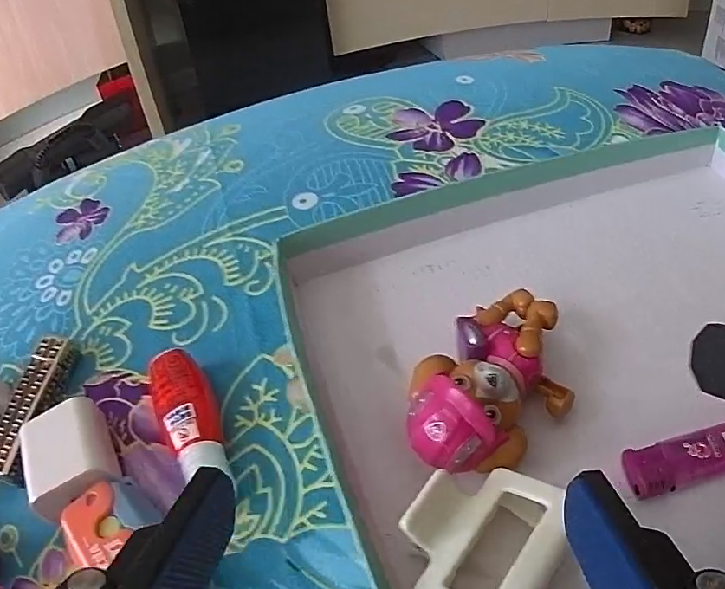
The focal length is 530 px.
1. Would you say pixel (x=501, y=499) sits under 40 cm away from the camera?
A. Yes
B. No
A
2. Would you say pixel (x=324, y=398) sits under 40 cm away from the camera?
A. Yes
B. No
A
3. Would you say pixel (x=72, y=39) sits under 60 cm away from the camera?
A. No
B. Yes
A
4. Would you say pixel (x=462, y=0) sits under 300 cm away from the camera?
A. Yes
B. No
A
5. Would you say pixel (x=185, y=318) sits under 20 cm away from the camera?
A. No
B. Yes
A
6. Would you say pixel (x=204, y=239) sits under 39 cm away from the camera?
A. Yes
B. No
A
